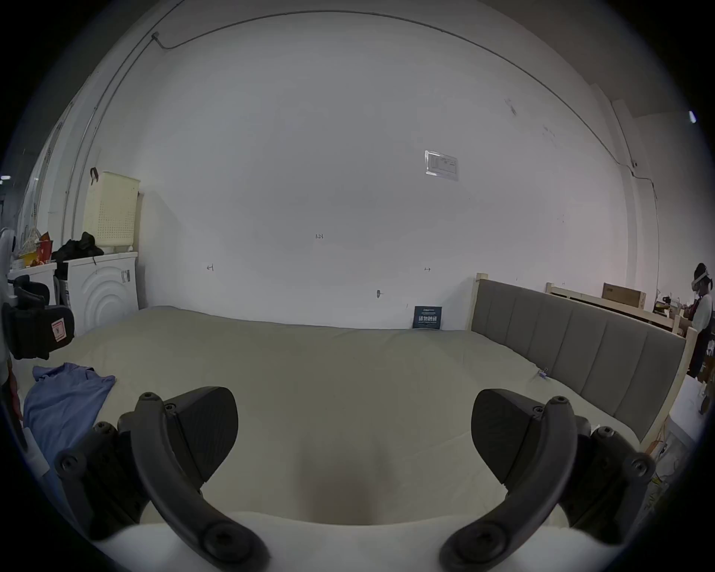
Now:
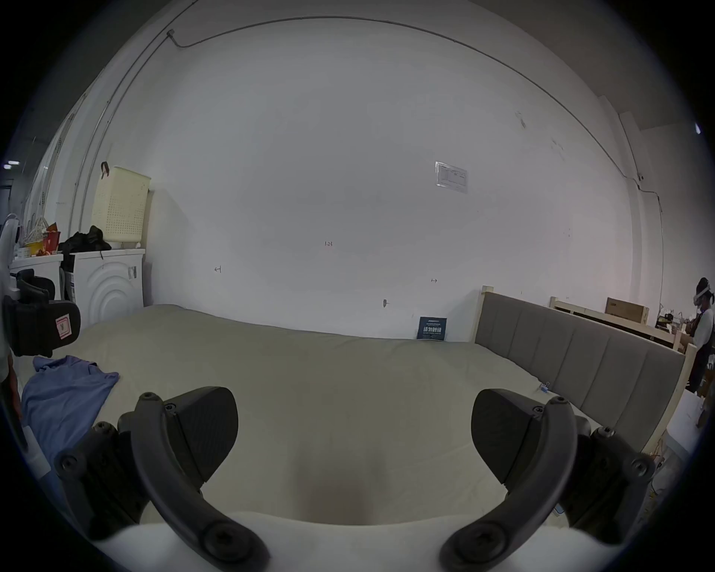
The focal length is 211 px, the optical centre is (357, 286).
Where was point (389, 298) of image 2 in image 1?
[382, 289]
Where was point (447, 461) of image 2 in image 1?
[445, 451]
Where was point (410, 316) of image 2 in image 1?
[405, 306]
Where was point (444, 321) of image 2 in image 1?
[439, 309]
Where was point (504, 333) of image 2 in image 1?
[500, 319]
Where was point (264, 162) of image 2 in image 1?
[252, 157]
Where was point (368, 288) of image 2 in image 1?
[361, 279]
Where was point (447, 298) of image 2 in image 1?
[442, 287]
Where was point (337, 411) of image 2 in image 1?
[332, 404]
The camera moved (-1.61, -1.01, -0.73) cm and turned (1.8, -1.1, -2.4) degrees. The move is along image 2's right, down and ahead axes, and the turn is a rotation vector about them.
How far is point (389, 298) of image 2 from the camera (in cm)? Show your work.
In image 1: (382, 289)
Lens distortion: small
Without the rotation = (382, 289) rotated by (-1.8, 1.1, 2.4) degrees = (386, 297)
Shift in x = 386 − 389 = -3 px, too small to triangulate
Estimated depth ≈ 114.7 cm
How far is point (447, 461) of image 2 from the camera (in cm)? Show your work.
In image 1: (445, 451)
Lens distortion: too large to triangulate
Estimated depth ≈ 32.3 cm
